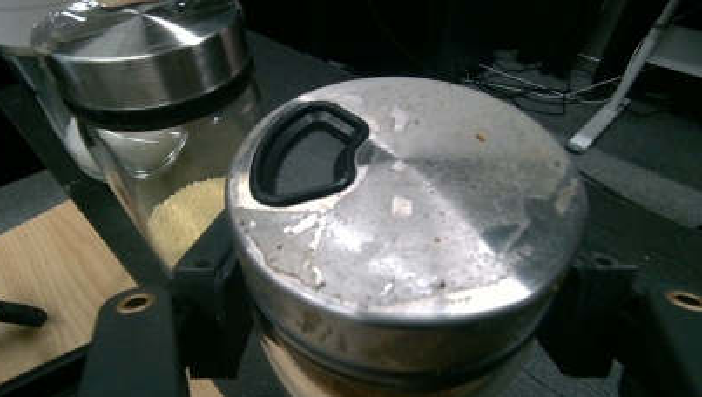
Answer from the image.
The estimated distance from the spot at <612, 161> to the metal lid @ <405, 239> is 172.6 cm.
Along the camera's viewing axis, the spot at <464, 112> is 7.8 cm out.
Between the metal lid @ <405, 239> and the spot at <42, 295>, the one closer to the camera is the metal lid @ <405, 239>.
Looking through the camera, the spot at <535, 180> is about 6.6 cm away.
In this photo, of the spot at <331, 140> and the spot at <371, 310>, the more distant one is the spot at <331, 140>.
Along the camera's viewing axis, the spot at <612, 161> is 145.9 cm out.
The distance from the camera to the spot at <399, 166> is 6.8 cm.
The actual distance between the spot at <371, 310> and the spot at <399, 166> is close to 2.7 cm.
